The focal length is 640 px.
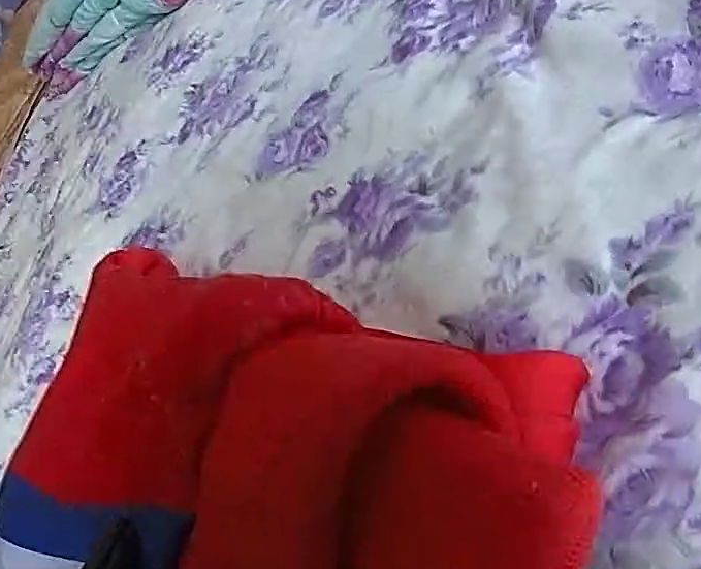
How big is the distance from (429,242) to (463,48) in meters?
0.069

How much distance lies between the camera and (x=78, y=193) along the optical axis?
378mm

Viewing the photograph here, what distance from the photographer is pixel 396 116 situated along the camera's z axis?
0.599 ft

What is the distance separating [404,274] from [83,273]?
0.729ft

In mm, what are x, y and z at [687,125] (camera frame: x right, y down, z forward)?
(67, -33, 112)

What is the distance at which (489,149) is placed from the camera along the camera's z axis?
0.146m

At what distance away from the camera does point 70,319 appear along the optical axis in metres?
0.294

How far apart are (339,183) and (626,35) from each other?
9.2cm

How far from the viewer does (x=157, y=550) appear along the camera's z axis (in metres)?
0.099

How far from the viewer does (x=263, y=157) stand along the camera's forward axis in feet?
0.776

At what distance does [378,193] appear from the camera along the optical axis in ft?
0.556

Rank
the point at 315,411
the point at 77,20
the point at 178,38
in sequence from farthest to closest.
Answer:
the point at 77,20
the point at 178,38
the point at 315,411

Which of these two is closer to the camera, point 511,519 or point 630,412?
point 511,519

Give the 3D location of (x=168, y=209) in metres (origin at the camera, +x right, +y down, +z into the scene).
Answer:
(-0.082, -0.035, 0.280)

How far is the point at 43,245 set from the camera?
1.389ft

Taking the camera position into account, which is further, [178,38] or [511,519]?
[178,38]

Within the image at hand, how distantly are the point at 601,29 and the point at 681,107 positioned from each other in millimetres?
37

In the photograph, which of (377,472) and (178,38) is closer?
(377,472)

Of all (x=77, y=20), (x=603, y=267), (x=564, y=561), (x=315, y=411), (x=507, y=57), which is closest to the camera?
(x=564, y=561)

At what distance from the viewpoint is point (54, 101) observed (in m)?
0.712

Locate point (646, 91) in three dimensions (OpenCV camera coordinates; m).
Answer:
(0.064, -0.043, 0.123)

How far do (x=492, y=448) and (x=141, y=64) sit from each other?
432 millimetres

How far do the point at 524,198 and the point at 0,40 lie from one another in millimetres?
1614
